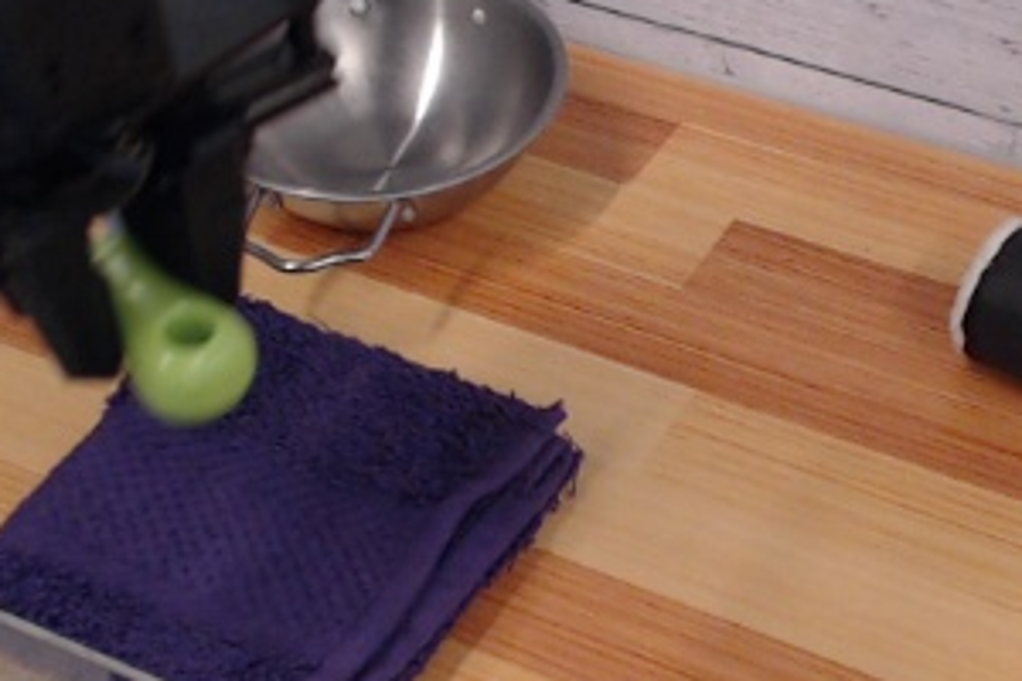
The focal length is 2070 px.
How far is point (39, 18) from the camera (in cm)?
33.4
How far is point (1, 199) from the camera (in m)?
0.363
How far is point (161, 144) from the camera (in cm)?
38.1
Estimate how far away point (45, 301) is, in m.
0.374
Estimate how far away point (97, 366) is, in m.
0.398
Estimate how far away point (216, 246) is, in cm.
39.7
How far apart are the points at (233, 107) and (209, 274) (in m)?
0.037
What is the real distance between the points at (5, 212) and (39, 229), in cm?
0.7
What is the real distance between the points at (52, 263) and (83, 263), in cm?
0.7
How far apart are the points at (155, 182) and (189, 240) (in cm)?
1.3
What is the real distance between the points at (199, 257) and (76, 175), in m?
0.032
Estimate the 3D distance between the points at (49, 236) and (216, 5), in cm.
5.2
